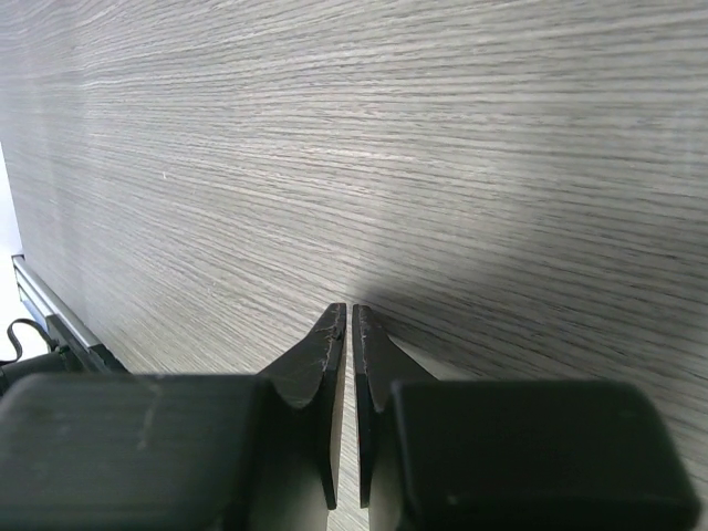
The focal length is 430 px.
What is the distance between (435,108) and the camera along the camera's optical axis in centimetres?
11.8

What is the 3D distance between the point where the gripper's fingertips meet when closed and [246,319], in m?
0.079

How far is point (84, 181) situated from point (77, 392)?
370 millimetres

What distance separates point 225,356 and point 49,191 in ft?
1.066

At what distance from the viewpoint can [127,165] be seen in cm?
27.4

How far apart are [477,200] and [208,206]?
0.144m

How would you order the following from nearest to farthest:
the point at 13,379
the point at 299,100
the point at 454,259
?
the point at 454,259
the point at 299,100
the point at 13,379

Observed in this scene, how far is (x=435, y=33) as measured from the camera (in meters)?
0.113

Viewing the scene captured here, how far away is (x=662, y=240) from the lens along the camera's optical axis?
3.47 inches

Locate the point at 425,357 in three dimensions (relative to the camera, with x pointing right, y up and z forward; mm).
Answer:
(22, -29, 138)

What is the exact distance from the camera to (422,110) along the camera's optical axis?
0.121 metres

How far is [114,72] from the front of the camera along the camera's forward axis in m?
0.260

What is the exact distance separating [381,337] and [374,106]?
0.070 metres

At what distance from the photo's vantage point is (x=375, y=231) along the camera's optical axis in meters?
0.142

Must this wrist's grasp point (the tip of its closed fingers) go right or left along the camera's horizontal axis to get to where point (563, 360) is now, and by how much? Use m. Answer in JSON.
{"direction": "right", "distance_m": 0.055}

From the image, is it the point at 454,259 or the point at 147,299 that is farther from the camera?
the point at 147,299

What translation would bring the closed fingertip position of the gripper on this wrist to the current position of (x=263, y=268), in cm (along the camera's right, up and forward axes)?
(-3.7, 1.7, 4.1)

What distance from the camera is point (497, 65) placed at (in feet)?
0.340

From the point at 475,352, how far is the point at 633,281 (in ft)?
0.151

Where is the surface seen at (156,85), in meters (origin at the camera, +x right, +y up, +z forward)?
(-0.105, 0.094, 0.226)

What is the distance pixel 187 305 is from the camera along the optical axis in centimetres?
25.3

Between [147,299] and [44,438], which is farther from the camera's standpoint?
[147,299]

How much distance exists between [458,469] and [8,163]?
68.0 centimetres

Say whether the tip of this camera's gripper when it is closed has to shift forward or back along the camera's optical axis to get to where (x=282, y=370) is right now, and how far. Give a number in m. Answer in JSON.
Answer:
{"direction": "back", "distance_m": 0.060}

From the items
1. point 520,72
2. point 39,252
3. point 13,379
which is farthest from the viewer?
point 39,252

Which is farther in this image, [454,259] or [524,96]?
[454,259]

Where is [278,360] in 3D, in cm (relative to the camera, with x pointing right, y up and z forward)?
(-1.7, -2.1, 9.5)
